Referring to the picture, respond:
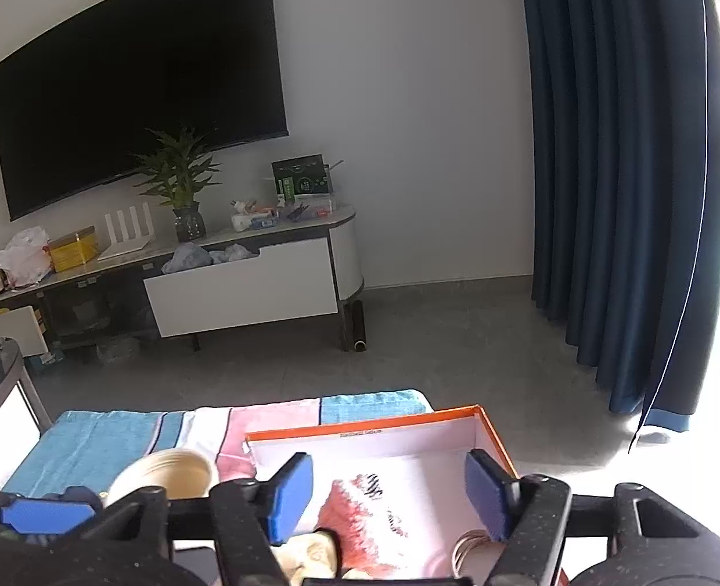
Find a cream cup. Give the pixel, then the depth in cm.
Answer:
[164, 475], 28.5 cm

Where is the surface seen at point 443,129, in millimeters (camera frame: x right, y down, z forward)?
(290, -599, 1484)

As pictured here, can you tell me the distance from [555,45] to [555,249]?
676mm

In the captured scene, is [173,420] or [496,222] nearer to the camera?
[173,420]

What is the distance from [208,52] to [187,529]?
1.633 m

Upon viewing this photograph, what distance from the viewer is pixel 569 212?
122.0cm

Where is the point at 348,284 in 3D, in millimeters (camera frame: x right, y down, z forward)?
(-38, -27, 1371)

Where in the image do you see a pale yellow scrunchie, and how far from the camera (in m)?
(309, 554), 0.237 m

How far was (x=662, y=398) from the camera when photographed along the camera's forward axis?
2.505 feet

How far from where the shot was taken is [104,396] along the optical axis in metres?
1.338

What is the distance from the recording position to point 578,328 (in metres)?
1.173

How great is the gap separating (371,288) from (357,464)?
1.329 meters

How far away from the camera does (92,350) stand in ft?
5.238

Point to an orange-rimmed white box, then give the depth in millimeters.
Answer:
(492, 435), 343 millimeters

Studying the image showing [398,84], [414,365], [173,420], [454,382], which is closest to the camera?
[173,420]

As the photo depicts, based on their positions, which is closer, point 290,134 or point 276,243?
point 276,243

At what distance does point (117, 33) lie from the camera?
126.6 centimetres

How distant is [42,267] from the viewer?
1404mm

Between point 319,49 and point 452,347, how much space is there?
1.146 metres

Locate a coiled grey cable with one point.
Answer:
(469, 551)

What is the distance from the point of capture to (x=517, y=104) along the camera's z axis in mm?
1428
